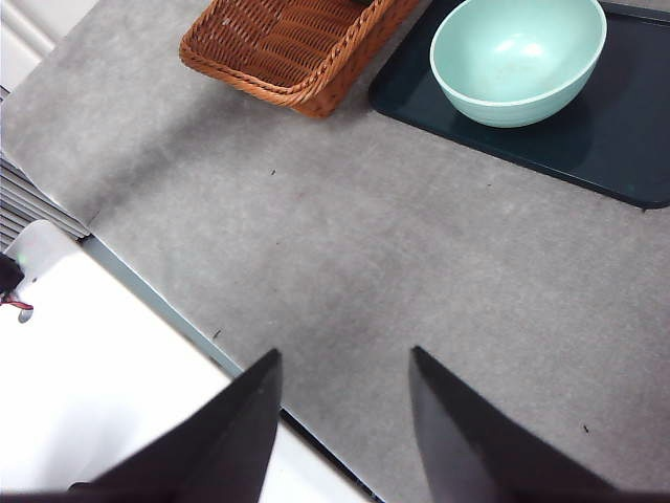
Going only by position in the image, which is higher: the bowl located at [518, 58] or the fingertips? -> In the image, the bowl located at [518, 58] appears higher than the fingertips.
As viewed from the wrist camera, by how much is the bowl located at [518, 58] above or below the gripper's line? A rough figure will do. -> Looks like 3 inches up.
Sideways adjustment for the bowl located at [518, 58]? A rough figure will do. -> 6 inches right or so.
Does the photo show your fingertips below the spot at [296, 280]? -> Yes.
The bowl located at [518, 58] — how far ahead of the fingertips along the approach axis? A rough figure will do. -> The bowl located at [518, 58]: 13 inches.
